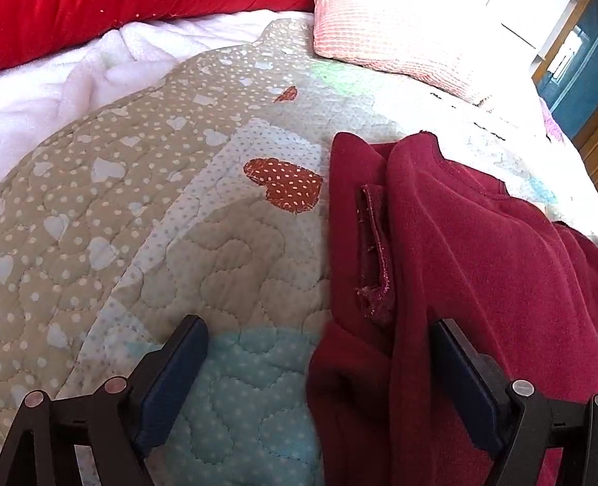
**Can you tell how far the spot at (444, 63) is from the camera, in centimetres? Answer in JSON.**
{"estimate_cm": 31.8}

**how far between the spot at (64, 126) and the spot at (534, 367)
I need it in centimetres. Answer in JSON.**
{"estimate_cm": 27.5}

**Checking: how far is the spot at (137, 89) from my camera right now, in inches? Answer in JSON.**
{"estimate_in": 7.4}

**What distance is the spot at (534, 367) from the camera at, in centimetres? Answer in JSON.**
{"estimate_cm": 10.2}

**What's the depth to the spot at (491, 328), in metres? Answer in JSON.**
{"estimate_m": 0.100}

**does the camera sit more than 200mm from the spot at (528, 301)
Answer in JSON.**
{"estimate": false}

